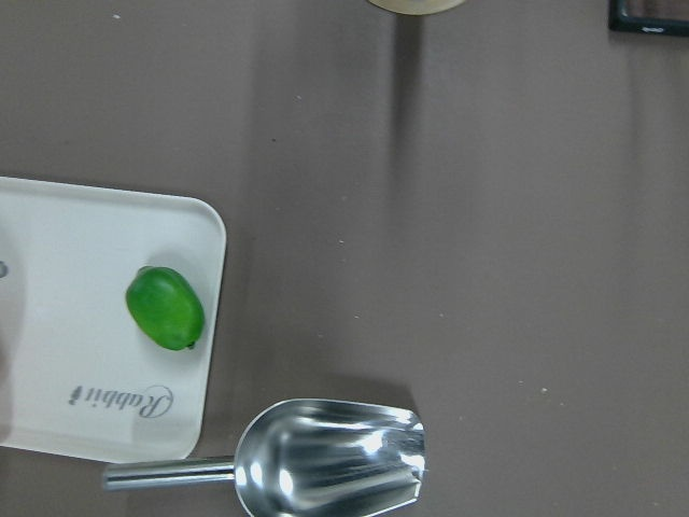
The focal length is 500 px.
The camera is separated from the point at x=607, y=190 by 41.0 cm.
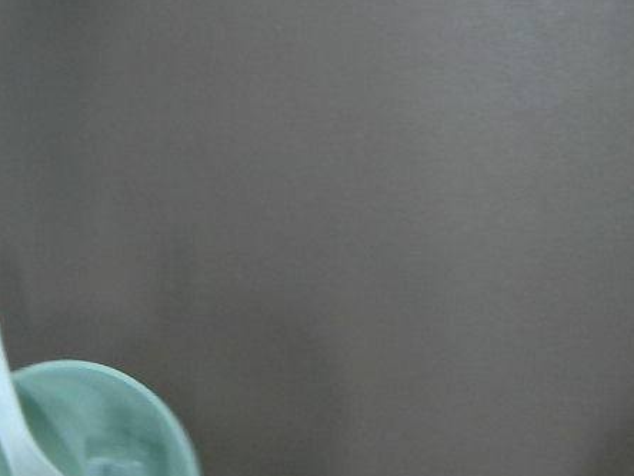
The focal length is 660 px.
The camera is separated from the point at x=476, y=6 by 38.1 cm.
